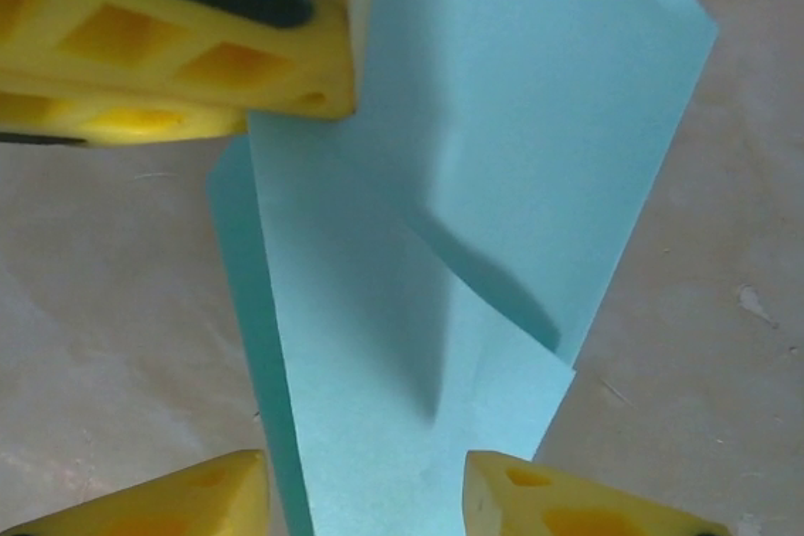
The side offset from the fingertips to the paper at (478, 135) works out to 1.1 in to the right.
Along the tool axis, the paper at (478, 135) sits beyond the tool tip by 2.6 in.
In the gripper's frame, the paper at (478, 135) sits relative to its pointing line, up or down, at 1.7 in up.
